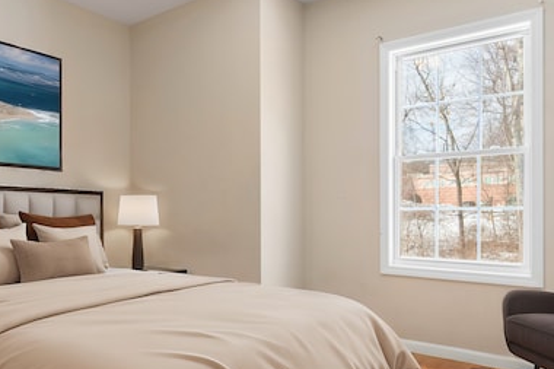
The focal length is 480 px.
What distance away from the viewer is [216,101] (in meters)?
4.00

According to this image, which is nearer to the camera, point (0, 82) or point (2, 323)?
point (2, 323)

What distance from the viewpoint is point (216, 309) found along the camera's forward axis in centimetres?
203

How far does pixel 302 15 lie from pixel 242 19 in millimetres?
685

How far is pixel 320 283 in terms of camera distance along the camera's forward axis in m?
4.10

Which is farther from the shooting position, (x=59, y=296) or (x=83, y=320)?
(x=59, y=296)

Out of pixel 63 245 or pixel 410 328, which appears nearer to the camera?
pixel 63 245

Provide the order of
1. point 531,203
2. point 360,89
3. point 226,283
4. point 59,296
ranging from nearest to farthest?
point 59,296, point 226,283, point 531,203, point 360,89

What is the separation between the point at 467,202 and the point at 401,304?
90 cm

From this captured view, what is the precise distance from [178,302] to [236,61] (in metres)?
2.31

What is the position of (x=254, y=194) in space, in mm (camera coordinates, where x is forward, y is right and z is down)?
(3741, -183, 84)

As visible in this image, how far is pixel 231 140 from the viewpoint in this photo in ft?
12.8

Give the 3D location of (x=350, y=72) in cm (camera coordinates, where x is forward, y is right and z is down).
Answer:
(404, 59, -91)

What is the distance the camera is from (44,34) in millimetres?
3896

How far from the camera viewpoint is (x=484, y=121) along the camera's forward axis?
142 inches

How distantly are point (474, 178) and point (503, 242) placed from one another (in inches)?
19.5

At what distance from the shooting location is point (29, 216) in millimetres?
3322

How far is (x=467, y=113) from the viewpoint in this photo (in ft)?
12.1

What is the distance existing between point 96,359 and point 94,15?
3763 millimetres

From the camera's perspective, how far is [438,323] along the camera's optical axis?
3.57 meters

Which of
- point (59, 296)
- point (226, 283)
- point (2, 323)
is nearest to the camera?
point (2, 323)

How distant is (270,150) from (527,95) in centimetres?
180

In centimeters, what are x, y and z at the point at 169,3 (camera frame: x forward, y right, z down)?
(423, -94, -157)
